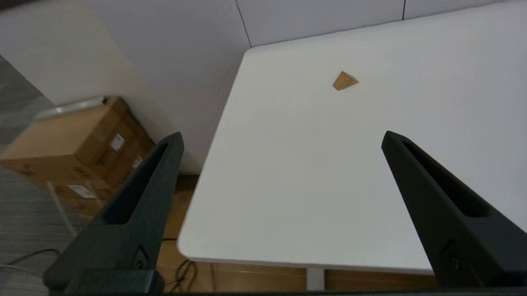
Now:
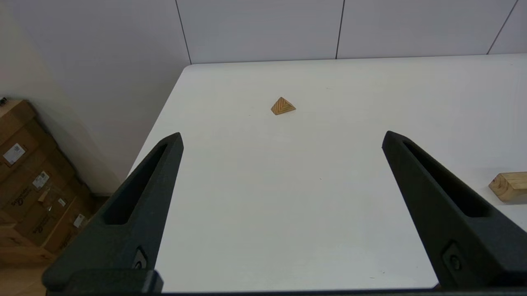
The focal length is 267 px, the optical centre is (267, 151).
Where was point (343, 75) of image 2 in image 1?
[411, 38]
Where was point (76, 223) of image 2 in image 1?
hidden
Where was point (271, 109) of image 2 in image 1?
[333, 85]
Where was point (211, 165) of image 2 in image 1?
[277, 145]
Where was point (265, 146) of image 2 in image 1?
[328, 123]
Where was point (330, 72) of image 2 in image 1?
[396, 37]
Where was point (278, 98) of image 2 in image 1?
[339, 73]
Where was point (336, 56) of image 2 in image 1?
[402, 17]
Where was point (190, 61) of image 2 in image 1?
[250, 45]
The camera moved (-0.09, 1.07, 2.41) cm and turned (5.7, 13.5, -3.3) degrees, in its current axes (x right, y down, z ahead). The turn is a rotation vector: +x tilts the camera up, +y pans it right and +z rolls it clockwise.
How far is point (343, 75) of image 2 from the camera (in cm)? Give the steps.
In image 1: (411, 38)
Lens distortion: small
With the camera's turn undone = (411, 38) rotated by (-5.7, -13.5, 3.3) degrees = (339, 82)
Disparity in y = 82 − 75 = 7 px, too small to triangulate
Depth ≈ 65.5 cm
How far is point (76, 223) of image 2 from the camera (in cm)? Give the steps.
In image 1: hidden, so can't triangulate
Depth ≈ 111.2 cm
